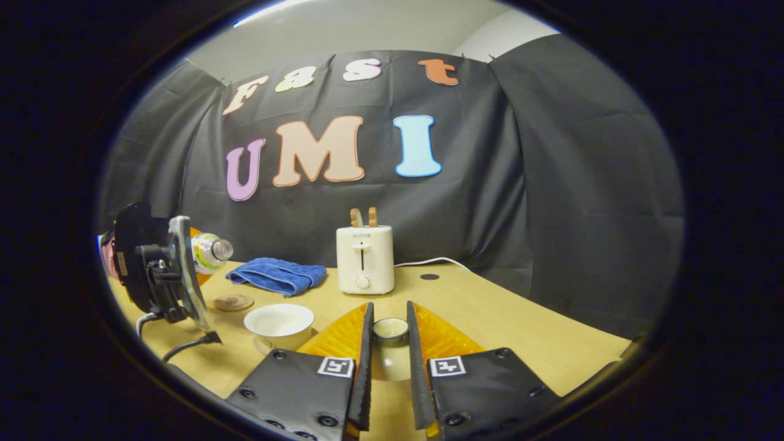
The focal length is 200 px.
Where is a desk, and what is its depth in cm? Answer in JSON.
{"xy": [490, 312], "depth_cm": 29.8}
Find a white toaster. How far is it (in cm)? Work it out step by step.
Pixel: (365, 259)
Opposite edges: (336, 254), (393, 250)
Size in pixels = √((393 − 336)² + (254 − 250)²) = 57 px
Real size ≈ 13.3 cm
Distance from the camera = focal length × real size ÷ size in pixels = 200 × 13.3 ÷ 57 = 46.7 cm
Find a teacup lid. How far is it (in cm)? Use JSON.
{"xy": [390, 331], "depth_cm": 11.5}
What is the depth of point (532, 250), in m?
0.634
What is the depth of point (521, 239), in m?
0.659
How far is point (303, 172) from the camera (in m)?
0.730
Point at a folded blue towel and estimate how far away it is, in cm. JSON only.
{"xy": [275, 275], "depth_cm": 43.0}
